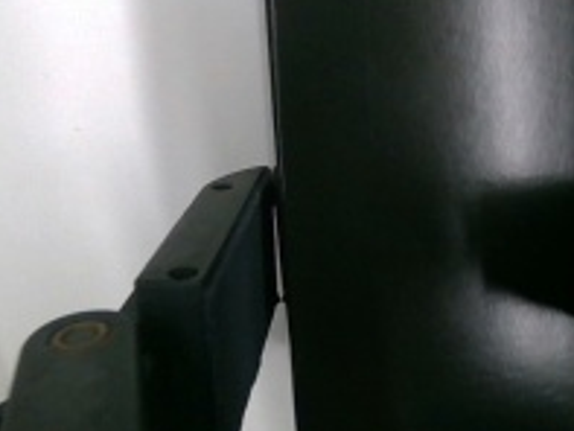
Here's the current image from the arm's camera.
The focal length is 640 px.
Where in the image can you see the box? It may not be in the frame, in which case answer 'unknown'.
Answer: x=435, y=39
